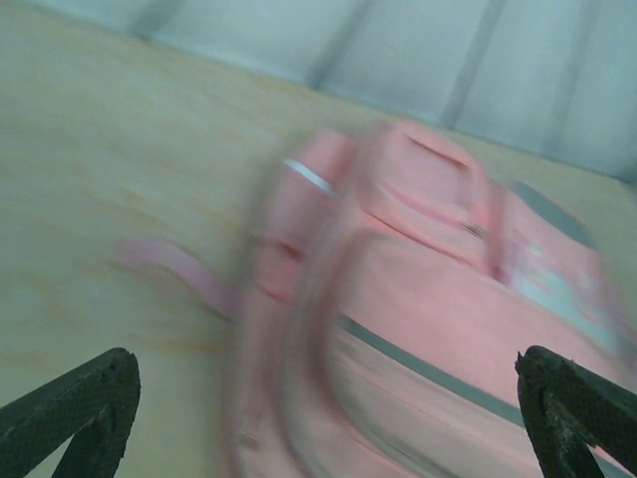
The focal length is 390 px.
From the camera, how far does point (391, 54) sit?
2.045 ft

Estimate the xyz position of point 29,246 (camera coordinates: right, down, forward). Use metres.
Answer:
(-0.212, 0.006, 0.285)

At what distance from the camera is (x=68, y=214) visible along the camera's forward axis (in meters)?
0.31

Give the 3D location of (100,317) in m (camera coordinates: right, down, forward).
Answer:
(-0.155, 0.056, 0.278)

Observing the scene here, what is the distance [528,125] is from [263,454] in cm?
71.1

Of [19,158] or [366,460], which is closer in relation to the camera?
[366,460]

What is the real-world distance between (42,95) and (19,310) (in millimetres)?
216

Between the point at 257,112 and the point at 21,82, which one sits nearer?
the point at 21,82

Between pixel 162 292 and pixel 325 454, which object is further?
pixel 162 292

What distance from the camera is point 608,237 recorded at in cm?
58.8

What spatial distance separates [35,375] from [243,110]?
1.064ft

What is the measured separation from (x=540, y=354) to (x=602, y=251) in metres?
0.60

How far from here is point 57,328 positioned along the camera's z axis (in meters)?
0.26

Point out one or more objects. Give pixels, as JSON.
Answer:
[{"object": "bag", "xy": [428, 300]}]

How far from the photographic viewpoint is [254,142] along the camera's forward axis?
428mm

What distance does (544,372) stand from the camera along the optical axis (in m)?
0.08

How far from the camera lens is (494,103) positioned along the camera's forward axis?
66.9cm

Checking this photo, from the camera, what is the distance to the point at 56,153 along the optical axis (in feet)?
1.10
